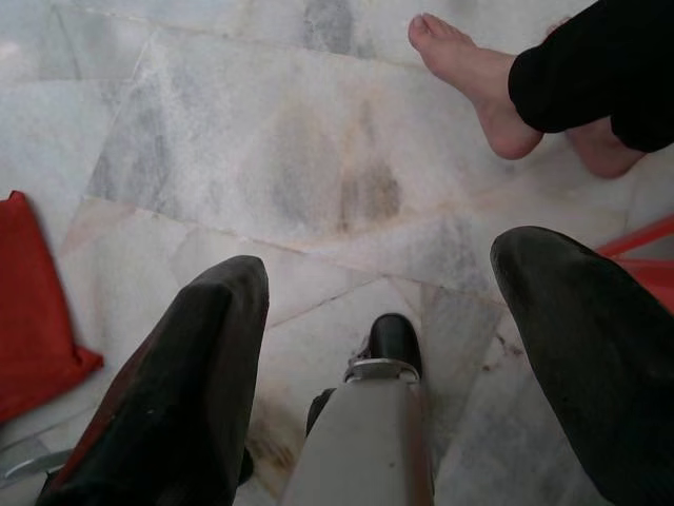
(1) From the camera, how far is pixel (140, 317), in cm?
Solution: roughly 71.7 centimetres
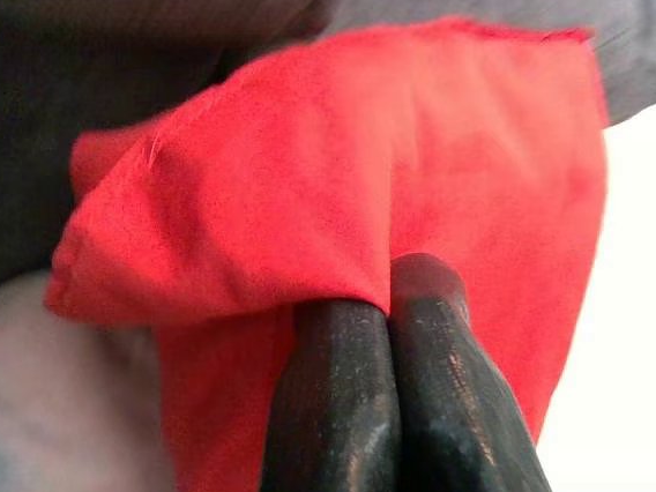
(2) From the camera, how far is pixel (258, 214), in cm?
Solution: roughly 7.7 centimetres
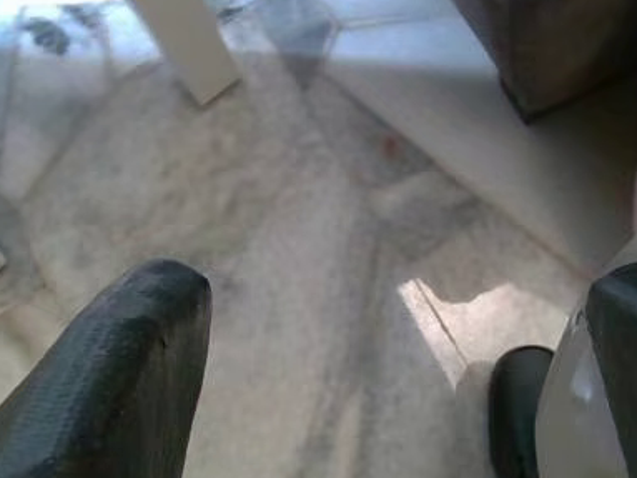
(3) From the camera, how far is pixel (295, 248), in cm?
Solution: roughly 62.0 centimetres
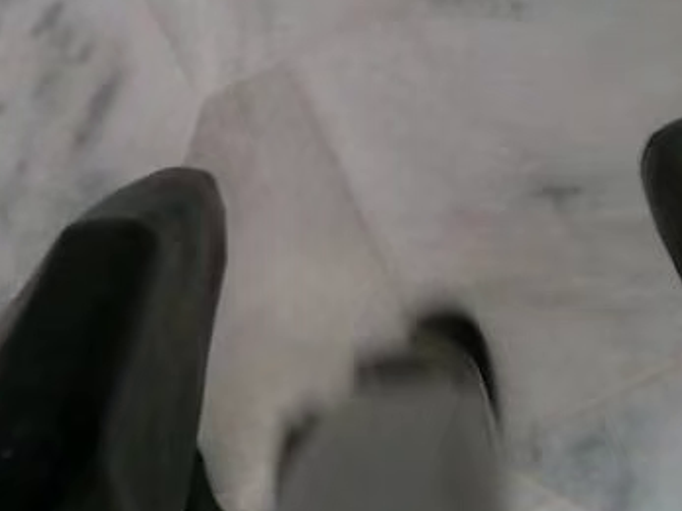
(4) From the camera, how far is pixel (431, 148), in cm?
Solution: roughly 63.9 centimetres
